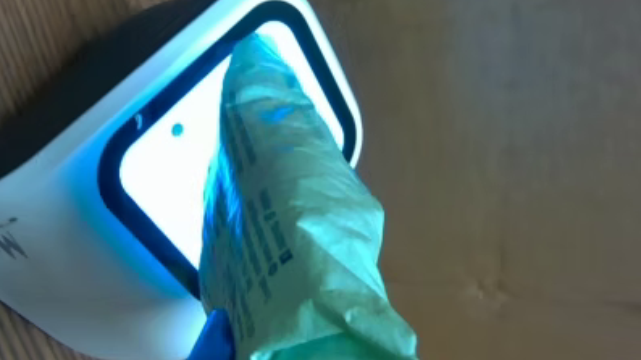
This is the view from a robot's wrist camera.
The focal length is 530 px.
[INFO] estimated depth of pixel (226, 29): 6 in.
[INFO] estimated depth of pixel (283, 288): 3 in.
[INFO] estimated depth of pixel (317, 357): 3 in.
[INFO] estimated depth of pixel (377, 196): 10 in.
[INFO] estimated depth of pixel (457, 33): 8 in.
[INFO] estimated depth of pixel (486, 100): 9 in.
